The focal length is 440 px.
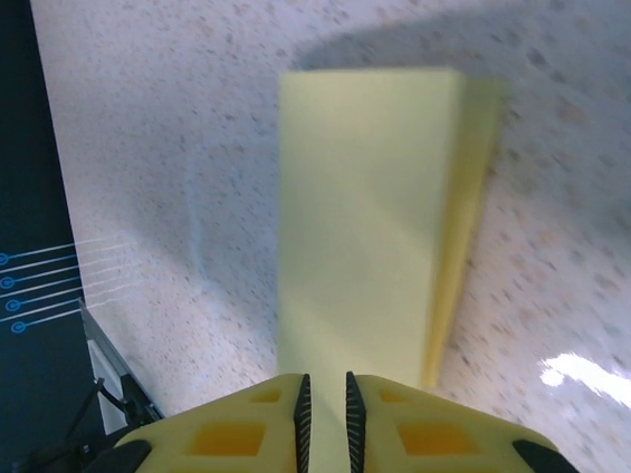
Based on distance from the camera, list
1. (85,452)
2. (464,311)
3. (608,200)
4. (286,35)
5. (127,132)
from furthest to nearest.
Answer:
(85,452) > (127,132) > (286,35) > (464,311) > (608,200)

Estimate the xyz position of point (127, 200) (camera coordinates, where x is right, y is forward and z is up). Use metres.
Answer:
(-0.170, 0.397, 0.033)

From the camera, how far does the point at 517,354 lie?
134 mm

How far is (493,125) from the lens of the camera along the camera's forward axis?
123 mm

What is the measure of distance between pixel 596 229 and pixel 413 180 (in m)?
0.05

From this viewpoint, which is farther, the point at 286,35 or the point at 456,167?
the point at 286,35

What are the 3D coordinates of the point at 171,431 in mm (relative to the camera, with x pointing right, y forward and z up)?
(-22, 66, -29)

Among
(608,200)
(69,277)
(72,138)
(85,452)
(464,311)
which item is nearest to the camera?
(608,200)

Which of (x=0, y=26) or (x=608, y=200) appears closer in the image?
(x=608, y=200)

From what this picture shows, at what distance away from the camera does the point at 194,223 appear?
295 mm

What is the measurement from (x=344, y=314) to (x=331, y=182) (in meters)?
0.04

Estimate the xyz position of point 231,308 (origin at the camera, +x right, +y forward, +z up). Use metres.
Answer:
(-0.053, 0.280, -0.046)

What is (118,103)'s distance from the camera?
36.2 cm

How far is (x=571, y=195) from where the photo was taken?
0.368 ft

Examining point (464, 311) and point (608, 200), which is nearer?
point (608, 200)

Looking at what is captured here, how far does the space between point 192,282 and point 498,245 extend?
242 millimetres

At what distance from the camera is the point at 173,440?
2.50 inches

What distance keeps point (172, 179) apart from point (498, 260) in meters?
0.24

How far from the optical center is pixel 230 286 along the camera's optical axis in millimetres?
274

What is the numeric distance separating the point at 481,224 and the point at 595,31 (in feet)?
0.19

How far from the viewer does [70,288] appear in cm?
66.7

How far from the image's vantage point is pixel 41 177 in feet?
1.97

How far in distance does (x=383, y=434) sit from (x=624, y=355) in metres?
0.08
